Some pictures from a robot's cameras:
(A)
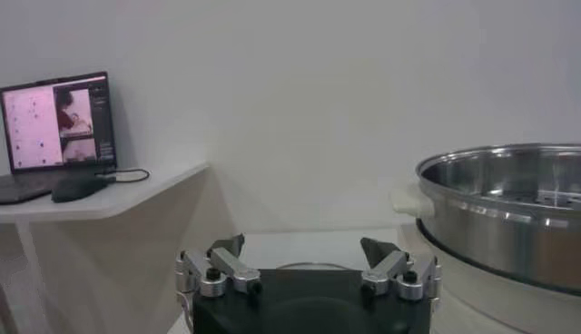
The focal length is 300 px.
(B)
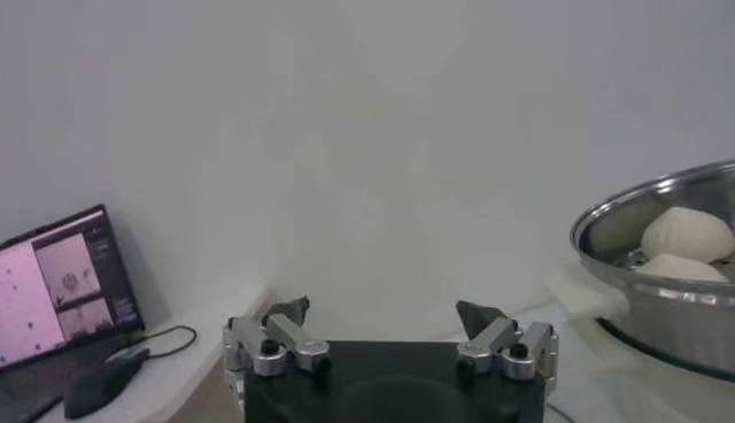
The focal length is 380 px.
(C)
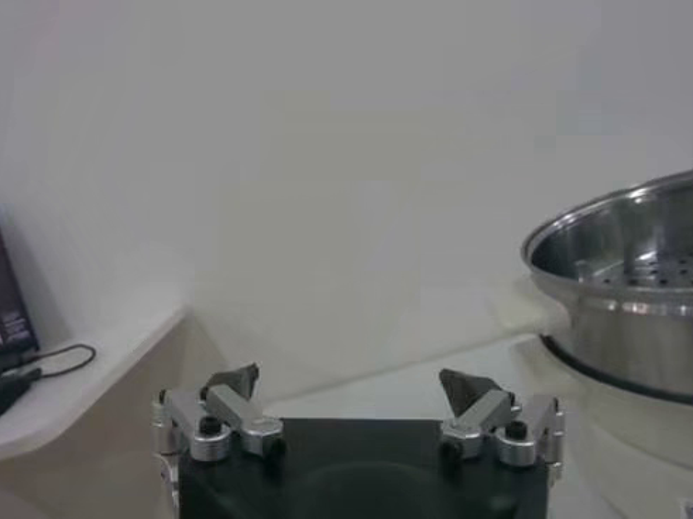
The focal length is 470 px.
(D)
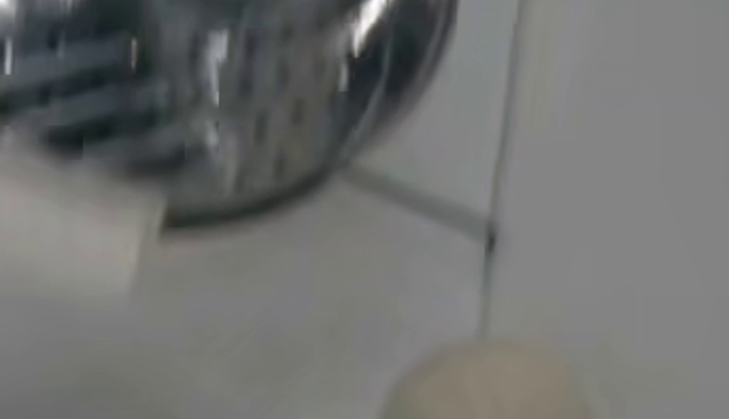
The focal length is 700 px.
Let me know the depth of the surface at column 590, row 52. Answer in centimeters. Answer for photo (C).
61.2
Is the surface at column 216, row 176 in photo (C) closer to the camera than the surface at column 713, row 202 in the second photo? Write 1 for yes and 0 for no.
0
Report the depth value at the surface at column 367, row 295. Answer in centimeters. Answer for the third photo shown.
72.2
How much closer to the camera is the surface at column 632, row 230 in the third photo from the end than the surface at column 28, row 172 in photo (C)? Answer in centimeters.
27.4
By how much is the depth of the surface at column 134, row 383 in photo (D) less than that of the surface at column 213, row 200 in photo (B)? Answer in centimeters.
25.2
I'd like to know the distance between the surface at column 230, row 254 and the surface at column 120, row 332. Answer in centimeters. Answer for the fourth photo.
8.9
